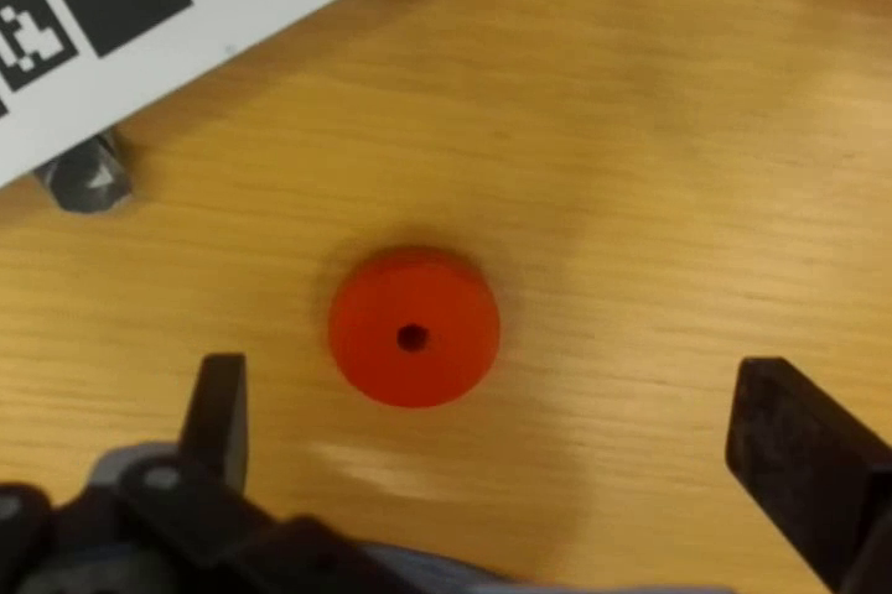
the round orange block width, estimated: 0.036 m
